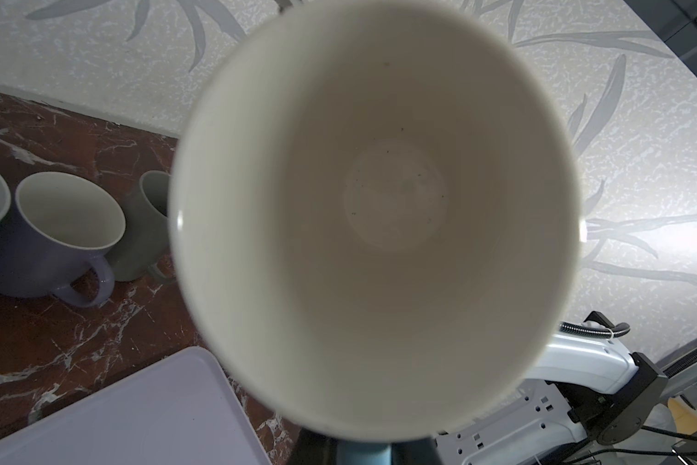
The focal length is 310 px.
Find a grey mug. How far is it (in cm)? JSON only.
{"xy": [133, 258], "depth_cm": 37.0}
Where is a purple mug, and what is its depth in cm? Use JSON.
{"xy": [34, 259], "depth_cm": 27.3}
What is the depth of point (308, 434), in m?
0.064
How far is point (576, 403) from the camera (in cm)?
39.6
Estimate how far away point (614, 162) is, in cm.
68.4
